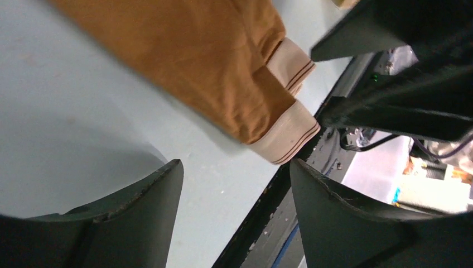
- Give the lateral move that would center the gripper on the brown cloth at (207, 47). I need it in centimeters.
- left 1.5 centimeters
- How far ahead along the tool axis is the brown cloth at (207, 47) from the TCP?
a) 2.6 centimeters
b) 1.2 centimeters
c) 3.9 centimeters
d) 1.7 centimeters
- c
